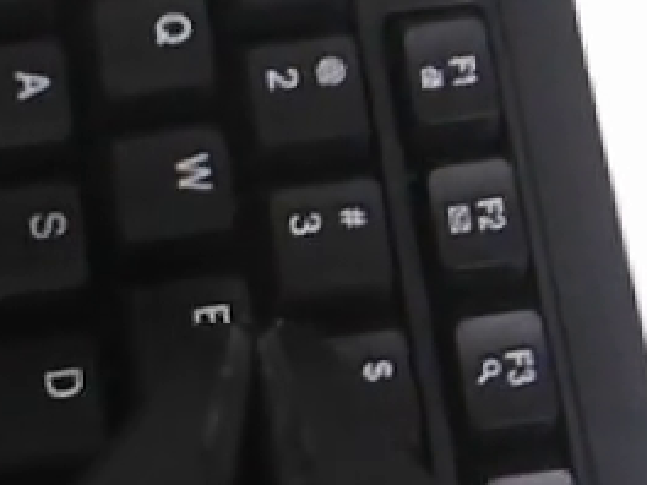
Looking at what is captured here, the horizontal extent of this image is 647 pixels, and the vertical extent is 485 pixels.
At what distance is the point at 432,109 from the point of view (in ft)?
0.513

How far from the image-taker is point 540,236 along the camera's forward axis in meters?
0.159

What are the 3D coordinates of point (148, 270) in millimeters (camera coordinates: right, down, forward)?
(-22, 4, 152)

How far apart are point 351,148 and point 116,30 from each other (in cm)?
3.4

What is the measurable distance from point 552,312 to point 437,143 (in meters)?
0.026

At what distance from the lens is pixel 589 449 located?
15.7cm

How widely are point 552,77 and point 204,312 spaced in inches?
2.21

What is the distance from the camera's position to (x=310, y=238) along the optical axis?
6.03 inches

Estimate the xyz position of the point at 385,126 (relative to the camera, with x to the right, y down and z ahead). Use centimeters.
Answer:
(0.8, -1.5, 15.9)

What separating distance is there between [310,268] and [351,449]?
62 mm

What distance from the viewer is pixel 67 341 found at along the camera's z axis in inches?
5.83

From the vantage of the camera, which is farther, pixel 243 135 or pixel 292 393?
pixel 243 135

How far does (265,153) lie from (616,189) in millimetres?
54

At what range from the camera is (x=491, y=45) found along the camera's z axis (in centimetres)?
16.0

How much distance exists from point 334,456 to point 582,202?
0.264 feet

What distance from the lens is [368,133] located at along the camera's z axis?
6.16 inches

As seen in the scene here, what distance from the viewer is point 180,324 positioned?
5.91 inches

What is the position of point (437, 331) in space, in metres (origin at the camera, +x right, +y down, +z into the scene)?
(0.014, 0.011, 0.156)

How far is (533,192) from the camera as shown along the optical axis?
6.28 inches
